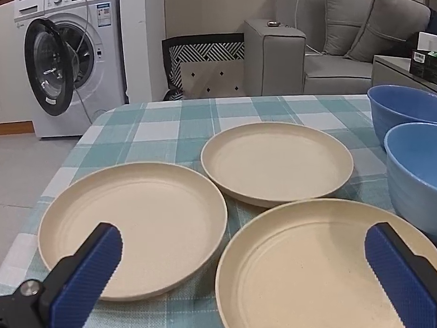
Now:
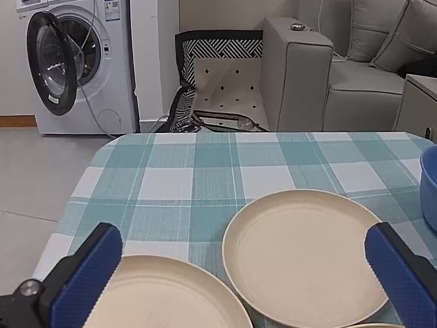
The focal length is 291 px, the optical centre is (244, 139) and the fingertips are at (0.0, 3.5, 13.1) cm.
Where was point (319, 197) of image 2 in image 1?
[284, 128]
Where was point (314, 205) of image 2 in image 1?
[280, 134]
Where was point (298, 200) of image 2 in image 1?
[267, 131]
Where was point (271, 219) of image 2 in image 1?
[244, 144]
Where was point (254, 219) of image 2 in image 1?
[229, 143]
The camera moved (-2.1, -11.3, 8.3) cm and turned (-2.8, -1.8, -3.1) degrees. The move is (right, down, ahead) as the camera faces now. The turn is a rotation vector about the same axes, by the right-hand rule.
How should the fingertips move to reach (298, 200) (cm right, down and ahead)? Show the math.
Match in image 1: (267, 131)
Lens distortion: small
Without the rotation = (267, 131) rotated by (2.8, 1.8, 3.1) degrees = (277, 118)
Shift in y = 118 - 200 = -82 px
Pixels from centre = 118 - 139 = -21 px
Depth = (focal length × move down - pixels from centre × move ahead) / shift = (291 × (-11.3) - (-21) × 8.3) / (-82) = (-3288.3 - (-174.3)) / (-82) = -3114 / (-82) = 38.0 cm
Right of the camera ≈ 7.3 cm
Down from the camera ≈ 8.1 cm
Offset = (right, down, depth) - fingertips = (7.3, 8.1, 38.0) - (0.0, 3.5, 13.1) = (7.3, 4.6, 24.9) cm
Would closing now pinch that exact spot? no
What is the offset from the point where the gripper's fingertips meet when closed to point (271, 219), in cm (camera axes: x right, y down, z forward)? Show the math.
Match in image 1: (244, 144)
Lens distortion: small
Without the rotation = (244, 144) rotated by (2.8, 1.8, 3.1) degrees = (253, 130)
Shift in y = 130 - 219 = -89 px
Pixels from centre = 130 - 139 = -9 px
Depth = (focal length × move down - pixels from centre × move ahead) / shift = (291 × (-11.3) - (-9) × 8.3) / (-89) = (-3288.3 - (-74.7)) / (-89) = -3213.6 / (-89) = 36.1 cm
Right of the camera ≈ 3.5 cm
Down from the camera ≈ 10.1 cm
Offset = (right, down, depth) - fingertips = (3.5, 10.1, 36.1) - (0.0, 3.5, 13.1) = (3.5, 6.6, 23.0) cm
Would closing now pinch that exact spot? no
